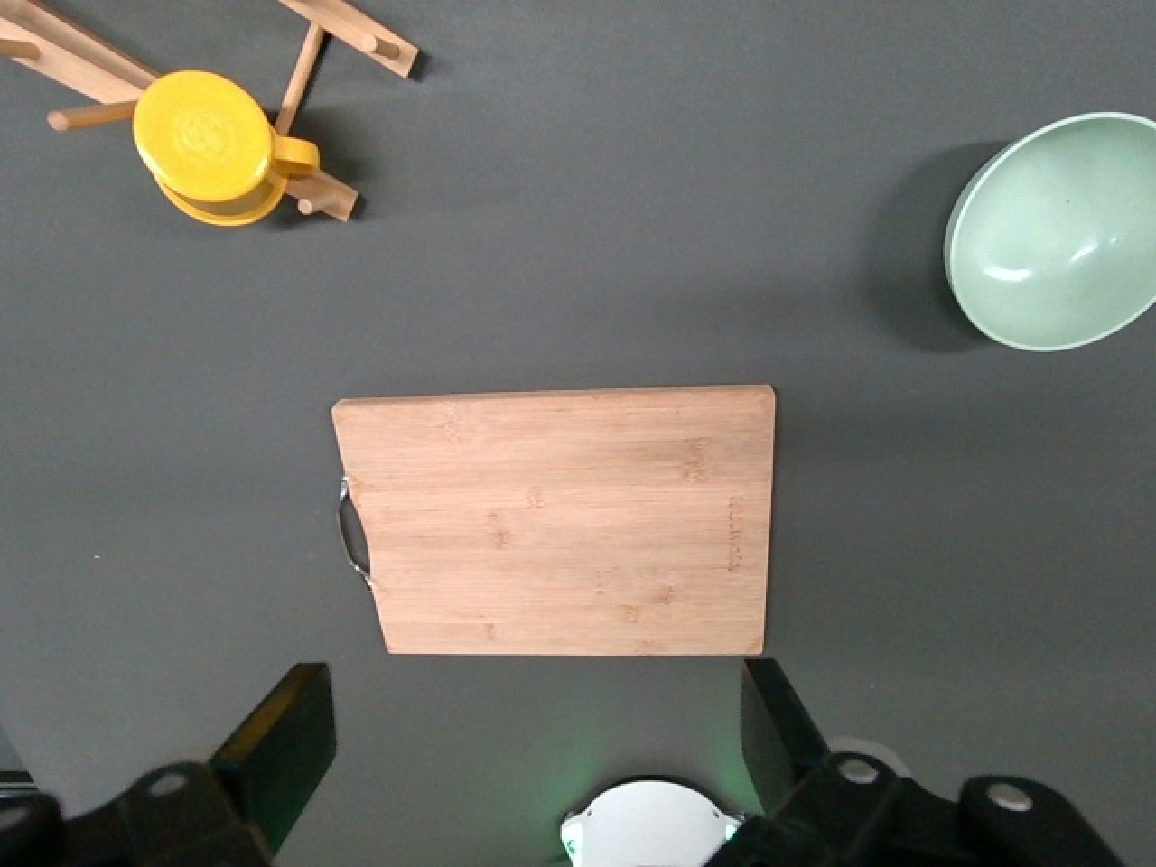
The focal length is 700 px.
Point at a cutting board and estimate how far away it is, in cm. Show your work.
Location: (539, 522)
Endpoints: (362, 521), (768, 521)
Size in pixels = 768 - 362 = 406 px
True size: about 32.4 cm
Depth = focal length * true size / size in pixels = 700 * 32.4 / 406 = 55.9 cm
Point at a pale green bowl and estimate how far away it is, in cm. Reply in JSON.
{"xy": [1050, 248], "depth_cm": 44.5}
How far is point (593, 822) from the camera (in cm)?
67.3
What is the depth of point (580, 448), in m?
0.526
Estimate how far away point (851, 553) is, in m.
0.559
